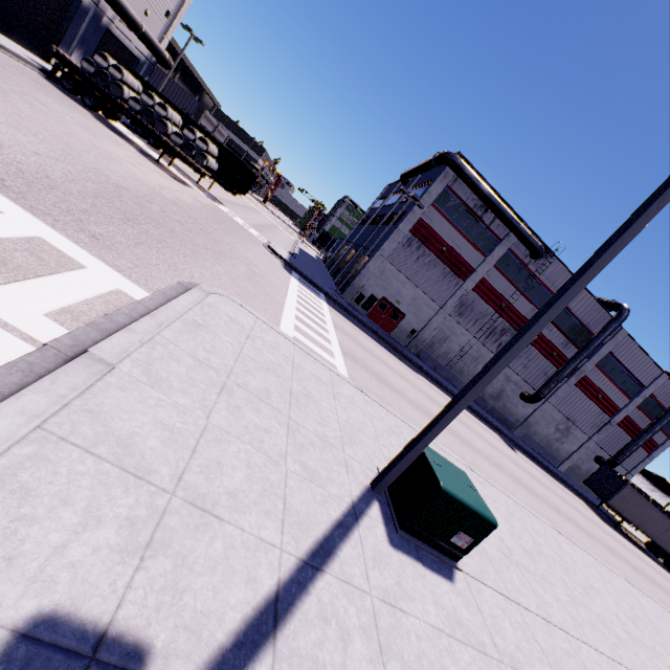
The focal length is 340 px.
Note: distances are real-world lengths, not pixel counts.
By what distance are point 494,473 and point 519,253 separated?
22.5m

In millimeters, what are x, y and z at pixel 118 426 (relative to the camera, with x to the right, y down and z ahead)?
(-2159, 915, 3346)

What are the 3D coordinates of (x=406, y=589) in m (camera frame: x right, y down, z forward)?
(0.92, 3.26, 4.28)

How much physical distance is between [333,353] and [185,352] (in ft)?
25.3

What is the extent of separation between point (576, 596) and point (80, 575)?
1101cm

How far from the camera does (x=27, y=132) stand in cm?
942

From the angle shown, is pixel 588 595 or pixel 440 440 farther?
pixel 440 440

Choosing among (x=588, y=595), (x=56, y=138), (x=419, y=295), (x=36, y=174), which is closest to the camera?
(x=36, y=174)

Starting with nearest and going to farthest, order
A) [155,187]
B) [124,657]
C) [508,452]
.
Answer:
[124,657]
[155,187]
[508,452]

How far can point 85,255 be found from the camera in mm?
6121

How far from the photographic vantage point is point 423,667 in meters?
3.49

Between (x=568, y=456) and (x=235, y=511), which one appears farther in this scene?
(x=568, y=456)

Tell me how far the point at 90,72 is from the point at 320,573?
28.7 meters

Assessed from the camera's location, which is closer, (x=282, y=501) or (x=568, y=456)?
(x=282, y=501)

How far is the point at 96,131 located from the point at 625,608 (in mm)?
28353

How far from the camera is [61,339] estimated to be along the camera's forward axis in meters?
4.02

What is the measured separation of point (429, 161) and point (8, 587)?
3273 centimetres

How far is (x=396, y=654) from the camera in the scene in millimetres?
3389

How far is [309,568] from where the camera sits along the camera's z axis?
352 centimetres

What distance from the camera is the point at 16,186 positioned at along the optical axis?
645 cm

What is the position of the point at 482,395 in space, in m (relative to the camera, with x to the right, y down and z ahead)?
(15.08, 6.17, 34.34)

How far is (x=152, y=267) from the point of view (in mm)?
7730

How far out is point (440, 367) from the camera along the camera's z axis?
108 ft
